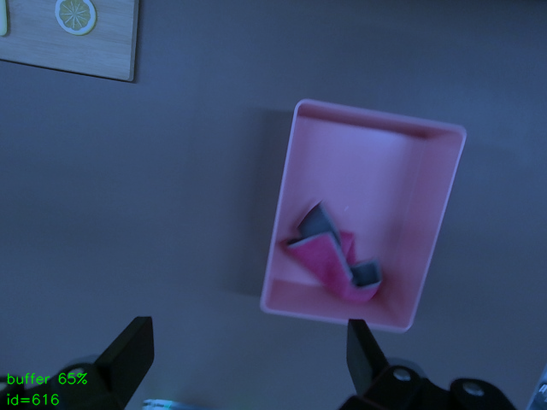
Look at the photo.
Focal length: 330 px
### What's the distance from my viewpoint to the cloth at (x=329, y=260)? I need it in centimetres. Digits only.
55.5

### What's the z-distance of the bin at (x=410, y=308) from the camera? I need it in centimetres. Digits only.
52.7

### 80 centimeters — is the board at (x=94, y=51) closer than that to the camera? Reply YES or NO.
YES

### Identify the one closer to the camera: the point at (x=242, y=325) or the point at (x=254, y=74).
point at (x=254, y=74)

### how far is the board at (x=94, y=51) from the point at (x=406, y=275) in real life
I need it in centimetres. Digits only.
62.0

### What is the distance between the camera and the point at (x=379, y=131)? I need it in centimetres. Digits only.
54.8

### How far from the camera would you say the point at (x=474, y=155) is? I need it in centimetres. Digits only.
55.7

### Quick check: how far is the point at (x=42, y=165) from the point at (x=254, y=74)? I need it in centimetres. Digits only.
39.5

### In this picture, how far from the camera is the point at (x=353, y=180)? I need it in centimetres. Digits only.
56.9

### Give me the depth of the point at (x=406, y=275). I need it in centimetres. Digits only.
55.4

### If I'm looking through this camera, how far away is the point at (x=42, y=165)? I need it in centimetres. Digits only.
56.4

